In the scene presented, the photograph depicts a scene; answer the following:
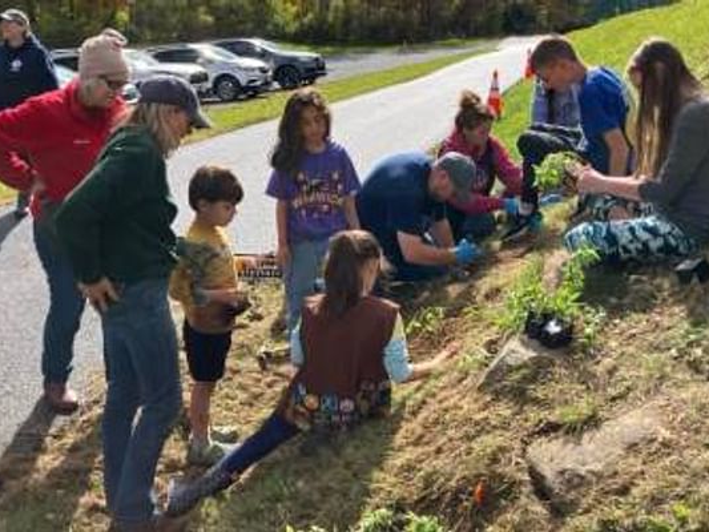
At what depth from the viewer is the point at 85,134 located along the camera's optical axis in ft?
17.9

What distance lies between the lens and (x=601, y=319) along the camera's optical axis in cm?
493

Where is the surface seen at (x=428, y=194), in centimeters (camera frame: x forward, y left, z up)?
(657, -45, 43)

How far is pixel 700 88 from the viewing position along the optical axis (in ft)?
17.8

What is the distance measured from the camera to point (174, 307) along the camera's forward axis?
25.9 ft

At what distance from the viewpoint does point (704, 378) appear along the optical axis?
4214 millimetres

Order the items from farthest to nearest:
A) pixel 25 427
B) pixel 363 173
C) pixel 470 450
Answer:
pixel 363 173
pixel 25 427
pixel 470 450

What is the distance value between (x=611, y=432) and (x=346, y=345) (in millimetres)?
1294

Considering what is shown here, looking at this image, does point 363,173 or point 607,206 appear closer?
point 607,206

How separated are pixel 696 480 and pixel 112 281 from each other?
2.38 metres

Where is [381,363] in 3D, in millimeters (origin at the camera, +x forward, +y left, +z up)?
(4981, -121, -443)

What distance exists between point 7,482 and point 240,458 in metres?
1.25

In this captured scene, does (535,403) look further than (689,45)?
No

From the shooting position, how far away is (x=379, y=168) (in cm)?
665

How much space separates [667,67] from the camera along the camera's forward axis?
5.34 meters

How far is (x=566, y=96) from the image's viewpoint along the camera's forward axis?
8.01 metres

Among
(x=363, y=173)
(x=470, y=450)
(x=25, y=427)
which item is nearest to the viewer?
(x=470, y=450)

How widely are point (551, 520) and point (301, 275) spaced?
8.97 feet

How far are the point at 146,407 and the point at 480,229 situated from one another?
11.6ft

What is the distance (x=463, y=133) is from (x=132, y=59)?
23.9m

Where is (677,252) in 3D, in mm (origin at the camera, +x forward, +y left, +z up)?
(5328, -1589, 69)

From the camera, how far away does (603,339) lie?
15.7ft
